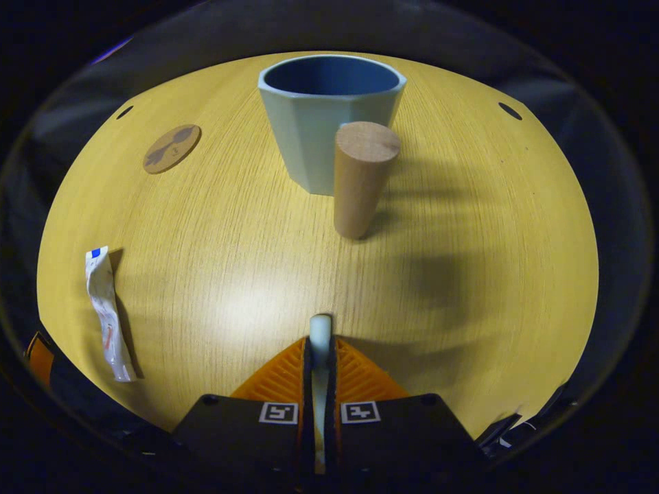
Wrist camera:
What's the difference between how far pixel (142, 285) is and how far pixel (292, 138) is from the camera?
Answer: 4 centimetres
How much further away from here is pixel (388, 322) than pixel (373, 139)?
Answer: 8 centimetres
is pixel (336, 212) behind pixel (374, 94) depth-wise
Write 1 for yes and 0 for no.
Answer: 1
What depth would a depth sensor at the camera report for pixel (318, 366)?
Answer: 12 centimetres
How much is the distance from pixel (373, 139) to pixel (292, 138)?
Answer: 6 centimetres
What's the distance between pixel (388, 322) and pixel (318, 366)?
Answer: 6 centimetres
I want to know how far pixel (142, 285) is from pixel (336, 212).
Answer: 19 centimetres
